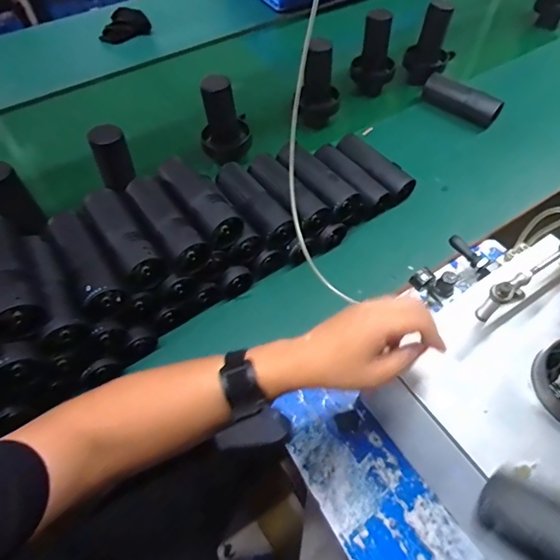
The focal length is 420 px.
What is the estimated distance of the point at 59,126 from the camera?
41.04 inches

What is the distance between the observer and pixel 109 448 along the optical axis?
1.270 feet

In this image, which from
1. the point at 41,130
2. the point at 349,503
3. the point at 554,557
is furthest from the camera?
the point at 41,130

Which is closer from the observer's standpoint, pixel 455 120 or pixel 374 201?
pixel 374 201

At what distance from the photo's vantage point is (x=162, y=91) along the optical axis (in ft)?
3.714

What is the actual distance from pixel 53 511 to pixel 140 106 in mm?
1020

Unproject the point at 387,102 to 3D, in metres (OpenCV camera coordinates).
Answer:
(0.251, -0.412, 0.978)

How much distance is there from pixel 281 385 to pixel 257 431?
47 millimetres

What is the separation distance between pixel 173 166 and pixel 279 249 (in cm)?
20.4

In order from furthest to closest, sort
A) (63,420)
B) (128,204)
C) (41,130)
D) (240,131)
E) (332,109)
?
(41,130) > (332,109) > (240,131) > (128,204) > (63,420)

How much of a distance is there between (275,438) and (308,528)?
0.587 meters

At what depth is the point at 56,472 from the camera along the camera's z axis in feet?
1.203

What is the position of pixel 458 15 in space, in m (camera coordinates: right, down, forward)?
(0.665, -0.984, 1.570)

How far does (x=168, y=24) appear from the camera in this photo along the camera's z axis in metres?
1.154

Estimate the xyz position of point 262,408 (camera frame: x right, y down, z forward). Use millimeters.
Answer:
(-17, 121, 397)

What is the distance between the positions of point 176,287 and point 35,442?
27.6 cm

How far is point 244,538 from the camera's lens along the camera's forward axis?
1.154 m

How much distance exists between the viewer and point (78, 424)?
385 mm

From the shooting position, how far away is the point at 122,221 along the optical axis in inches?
22.33

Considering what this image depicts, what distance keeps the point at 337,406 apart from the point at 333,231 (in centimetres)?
27.7

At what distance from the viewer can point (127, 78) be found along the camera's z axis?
107.0cm

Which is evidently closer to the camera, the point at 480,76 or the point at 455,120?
the point at 455,120

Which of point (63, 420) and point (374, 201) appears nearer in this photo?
point (63, 420)
